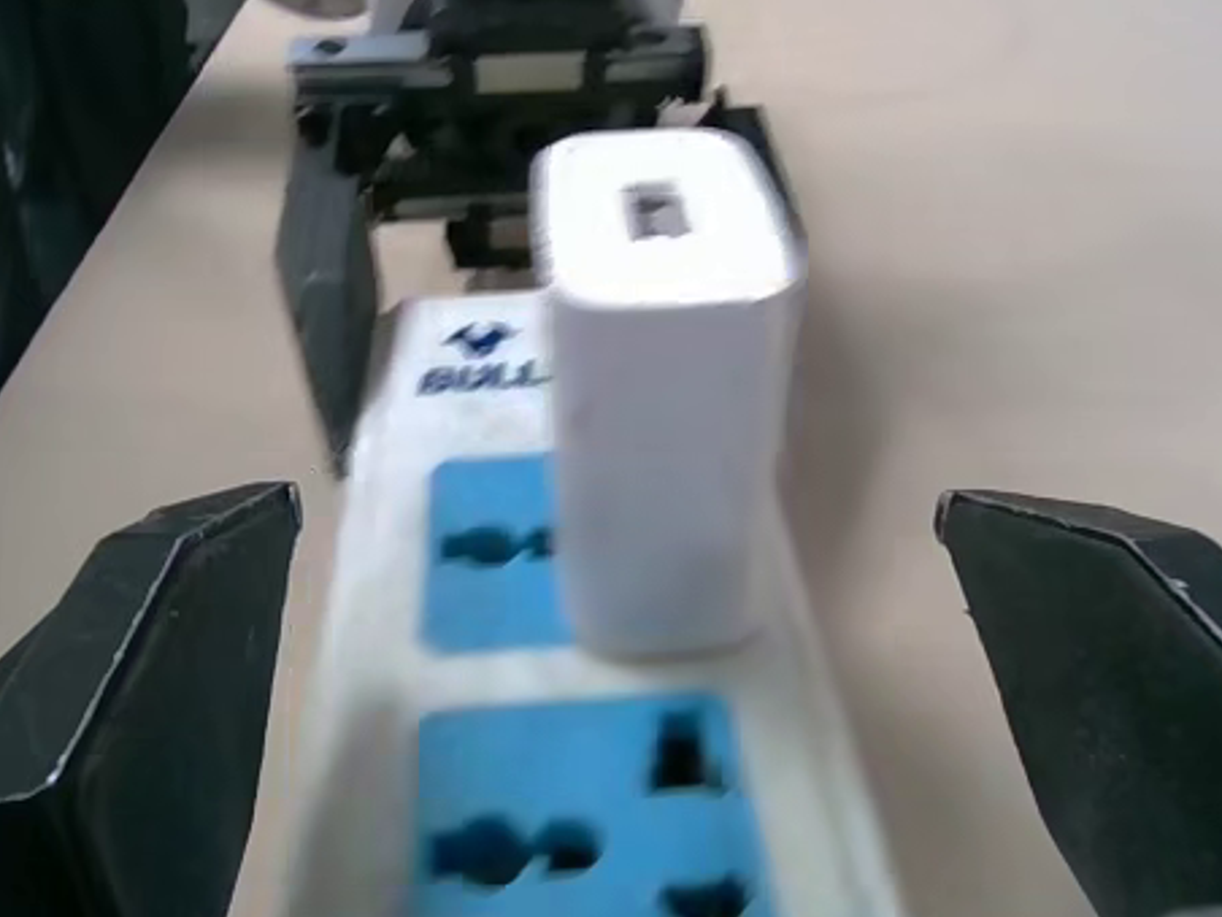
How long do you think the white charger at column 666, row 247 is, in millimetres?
56
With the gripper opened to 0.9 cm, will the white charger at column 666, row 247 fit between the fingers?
nope
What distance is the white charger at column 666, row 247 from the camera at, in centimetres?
10
